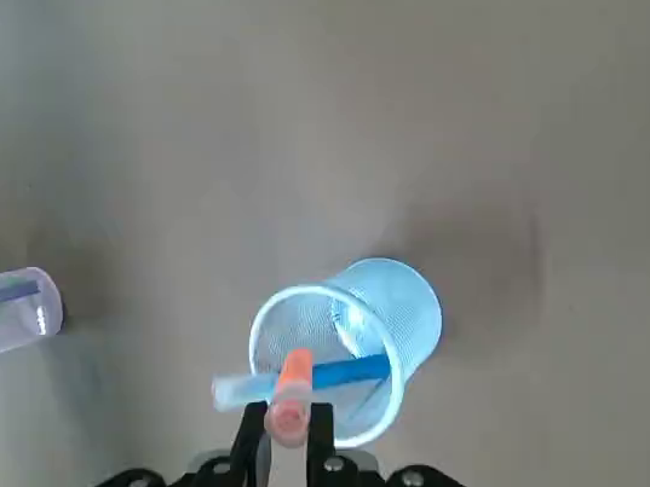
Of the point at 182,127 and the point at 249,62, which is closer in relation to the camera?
the point at 249,62

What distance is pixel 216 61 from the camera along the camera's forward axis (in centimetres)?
35.8

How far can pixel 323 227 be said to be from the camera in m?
0.339

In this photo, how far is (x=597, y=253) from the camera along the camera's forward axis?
265 millimetres

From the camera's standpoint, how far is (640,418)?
267 millimetres

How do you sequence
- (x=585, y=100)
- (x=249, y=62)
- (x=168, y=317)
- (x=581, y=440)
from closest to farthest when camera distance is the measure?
1. (x=585, y=100)
2. (x=581, y=440)
3. (x=249, y=62)
4. (x=168, y=317)

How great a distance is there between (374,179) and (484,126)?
0.249 ft

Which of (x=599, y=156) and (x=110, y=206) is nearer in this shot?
(x=599, y=156)

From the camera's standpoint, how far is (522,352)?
291 millimetres

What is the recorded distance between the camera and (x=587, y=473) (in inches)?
11.17

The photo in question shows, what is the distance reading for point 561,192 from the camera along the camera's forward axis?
0.880 feet

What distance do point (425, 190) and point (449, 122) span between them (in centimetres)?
4.4

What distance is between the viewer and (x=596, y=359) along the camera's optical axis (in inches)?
10.75

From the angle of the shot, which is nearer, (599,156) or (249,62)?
(599,156)

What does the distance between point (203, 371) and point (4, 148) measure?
12.98 inches

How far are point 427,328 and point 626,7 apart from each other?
0.199m

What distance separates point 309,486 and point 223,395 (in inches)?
5.13

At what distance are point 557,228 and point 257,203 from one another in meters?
0.208

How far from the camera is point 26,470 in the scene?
1.911 feet

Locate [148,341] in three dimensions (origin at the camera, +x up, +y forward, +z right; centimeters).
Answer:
(-9.4, 44.0, -16.9)

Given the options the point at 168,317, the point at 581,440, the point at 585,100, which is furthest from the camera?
the point at 168,317

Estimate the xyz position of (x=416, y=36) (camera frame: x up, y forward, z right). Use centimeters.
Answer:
(12.7, 29.1, 5.6)

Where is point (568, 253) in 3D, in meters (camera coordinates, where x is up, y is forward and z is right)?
(-0.006, 0.271, 0.140)
